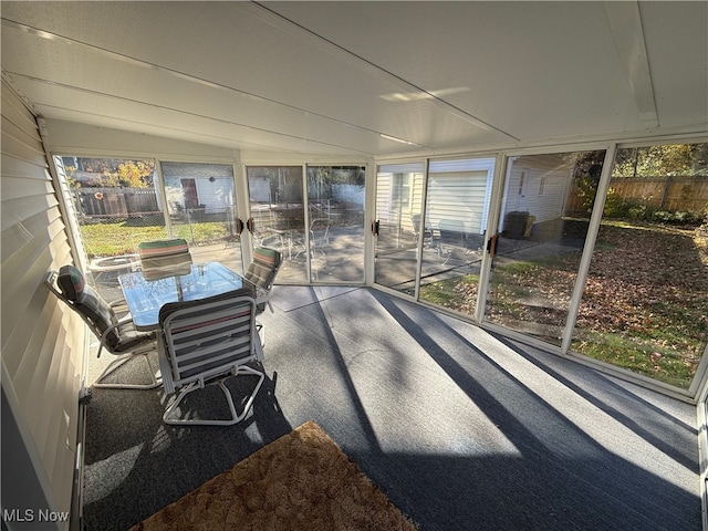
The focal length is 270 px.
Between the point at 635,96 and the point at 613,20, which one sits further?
the point at 635,96

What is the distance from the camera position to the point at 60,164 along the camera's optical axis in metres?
2.87

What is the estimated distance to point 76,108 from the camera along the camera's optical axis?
222 cm

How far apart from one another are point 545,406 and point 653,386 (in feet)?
3.56

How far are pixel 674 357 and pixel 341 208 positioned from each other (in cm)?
407

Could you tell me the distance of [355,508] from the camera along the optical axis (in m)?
1.43

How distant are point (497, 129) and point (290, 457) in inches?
109

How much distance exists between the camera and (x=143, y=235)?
359 cm

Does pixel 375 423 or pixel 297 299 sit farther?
pixel 297 299

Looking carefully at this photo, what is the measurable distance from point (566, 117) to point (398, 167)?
93.3 inches

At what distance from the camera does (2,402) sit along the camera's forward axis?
2.99 ft

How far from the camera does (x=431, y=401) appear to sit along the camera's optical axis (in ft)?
7.09

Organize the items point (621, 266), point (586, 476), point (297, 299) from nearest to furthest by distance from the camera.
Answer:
point (586, 476) < point (621, 266) < point (297, 299)

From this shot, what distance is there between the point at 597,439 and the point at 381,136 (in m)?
2.85

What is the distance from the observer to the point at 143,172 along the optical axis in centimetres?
342

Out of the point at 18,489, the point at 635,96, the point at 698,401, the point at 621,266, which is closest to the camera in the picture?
the point at 18,489

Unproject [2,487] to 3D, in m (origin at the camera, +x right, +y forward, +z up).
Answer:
(-1.23, 0.95, -0.77)

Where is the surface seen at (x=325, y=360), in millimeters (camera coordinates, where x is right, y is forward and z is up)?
(-273, 2643, -917)

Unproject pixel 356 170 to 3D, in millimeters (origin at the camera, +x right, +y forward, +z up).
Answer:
(43, 4227, 1467)

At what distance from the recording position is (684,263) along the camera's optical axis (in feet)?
7.44

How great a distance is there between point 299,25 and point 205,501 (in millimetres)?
2192

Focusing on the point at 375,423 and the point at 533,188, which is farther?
the point at 533,188

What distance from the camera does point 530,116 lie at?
1760mm
